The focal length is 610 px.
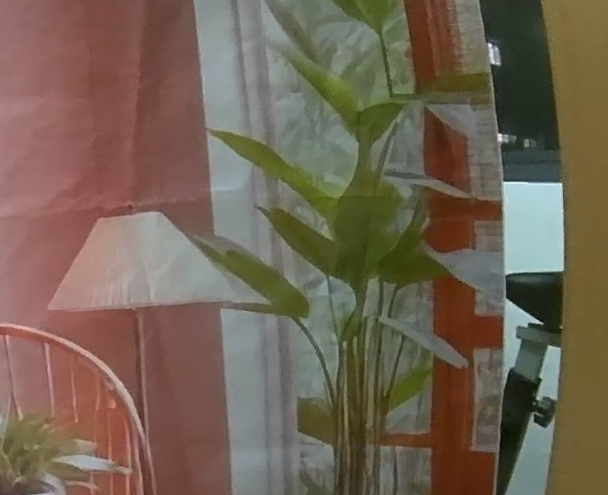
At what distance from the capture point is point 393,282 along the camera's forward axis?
32.47 inches

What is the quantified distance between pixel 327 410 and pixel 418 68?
0.48m

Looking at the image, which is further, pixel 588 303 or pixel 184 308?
pixel 184 308

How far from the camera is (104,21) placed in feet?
2.51

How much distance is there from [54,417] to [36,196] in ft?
1.01

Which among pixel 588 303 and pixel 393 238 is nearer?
pixel 588 303

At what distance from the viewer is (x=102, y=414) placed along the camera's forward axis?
790 millimetres

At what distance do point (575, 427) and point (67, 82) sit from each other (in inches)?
30.24

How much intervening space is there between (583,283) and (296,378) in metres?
0.40

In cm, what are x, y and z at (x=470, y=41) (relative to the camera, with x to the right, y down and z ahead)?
(24.0, -29.5, 82.3)

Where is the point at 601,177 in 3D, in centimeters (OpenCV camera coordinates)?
(34.0, -9.3, 64.7)

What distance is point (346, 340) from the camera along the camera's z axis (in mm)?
821

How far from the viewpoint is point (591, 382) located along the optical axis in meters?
0.66

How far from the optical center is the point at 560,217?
1.34 metres

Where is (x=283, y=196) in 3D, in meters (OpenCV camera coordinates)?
(-0.025, -0.066, 0.804)

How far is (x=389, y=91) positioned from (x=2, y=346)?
631 mm

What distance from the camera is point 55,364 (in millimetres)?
778

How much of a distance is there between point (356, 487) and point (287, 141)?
482mm

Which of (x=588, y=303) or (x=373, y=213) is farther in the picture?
(x=373, y=213)

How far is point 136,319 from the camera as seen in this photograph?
78.9 centimetres

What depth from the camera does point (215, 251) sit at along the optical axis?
79.8 centimetres
